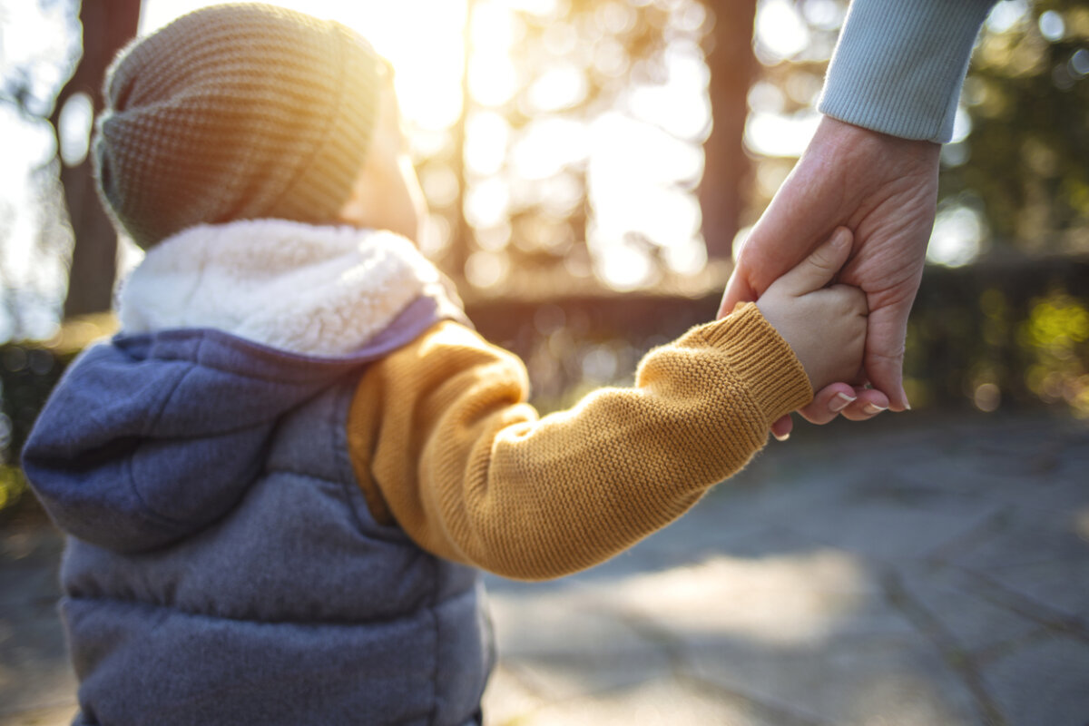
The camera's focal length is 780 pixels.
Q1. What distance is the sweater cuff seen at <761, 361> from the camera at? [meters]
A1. 0.362

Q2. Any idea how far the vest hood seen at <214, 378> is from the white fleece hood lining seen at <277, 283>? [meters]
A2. 0.074

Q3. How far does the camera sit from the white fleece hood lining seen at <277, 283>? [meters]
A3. 0.474

